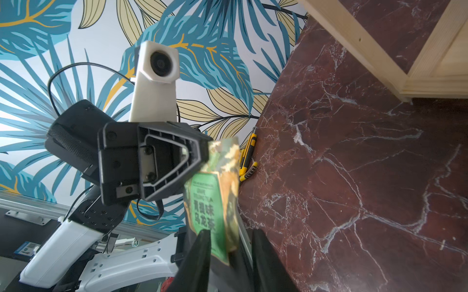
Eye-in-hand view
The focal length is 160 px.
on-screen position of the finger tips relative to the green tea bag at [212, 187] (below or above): below
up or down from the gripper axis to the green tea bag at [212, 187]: up
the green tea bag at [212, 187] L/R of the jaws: left
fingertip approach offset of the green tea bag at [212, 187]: 1.6 cm
